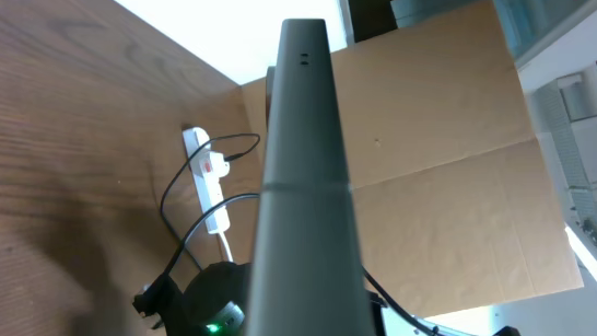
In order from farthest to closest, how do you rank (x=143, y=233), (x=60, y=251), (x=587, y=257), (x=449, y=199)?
(x=587, y=257) > (x=449, y=199) > (x=143, y=233) > (x=60, y=251)

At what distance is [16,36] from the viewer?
15.75 inches

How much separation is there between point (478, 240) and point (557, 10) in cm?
314.2

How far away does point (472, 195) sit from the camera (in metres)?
0.958

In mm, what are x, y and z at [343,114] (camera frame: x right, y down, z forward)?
(136, -158, 1050)

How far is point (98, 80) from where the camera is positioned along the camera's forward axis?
507 millimetres

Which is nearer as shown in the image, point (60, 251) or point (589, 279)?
point (60, 251)

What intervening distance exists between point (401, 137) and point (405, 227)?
10.06 inches

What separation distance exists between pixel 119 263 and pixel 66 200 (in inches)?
3.99

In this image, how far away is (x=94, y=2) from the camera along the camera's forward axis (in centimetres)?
55.0

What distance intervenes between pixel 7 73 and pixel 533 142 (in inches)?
42.93

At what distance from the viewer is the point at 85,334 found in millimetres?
375

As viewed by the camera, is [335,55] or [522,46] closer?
[335,55]

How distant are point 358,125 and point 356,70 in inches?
6.38

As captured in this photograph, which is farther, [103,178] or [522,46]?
[522,46]

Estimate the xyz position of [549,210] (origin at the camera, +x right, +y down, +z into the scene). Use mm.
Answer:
(676, 115, 916)

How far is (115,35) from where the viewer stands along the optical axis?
57.6 cm

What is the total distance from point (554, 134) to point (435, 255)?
353.4cm

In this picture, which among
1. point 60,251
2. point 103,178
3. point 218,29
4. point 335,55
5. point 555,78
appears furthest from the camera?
point 555,78

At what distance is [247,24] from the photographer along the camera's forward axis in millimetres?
795

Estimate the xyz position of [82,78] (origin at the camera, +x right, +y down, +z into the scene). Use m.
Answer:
(-0.282, -0.117, 0.478)

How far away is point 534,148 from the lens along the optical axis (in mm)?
932

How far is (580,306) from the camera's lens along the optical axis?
3.407 m
